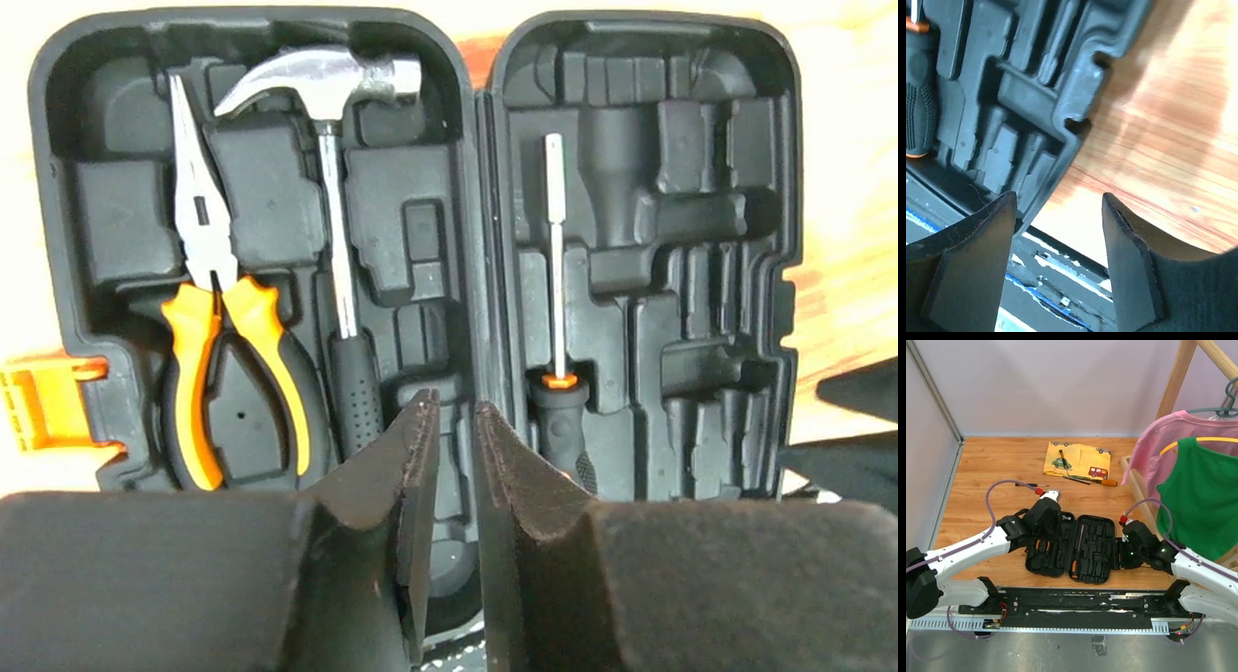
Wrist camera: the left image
Give the along-axis distance from the fingertip plane to the orange latch at (43, 405). Round it. ~3 centimeters.
In order to align with the orange latch at (43, 405), should the arm translate left or right? Left.
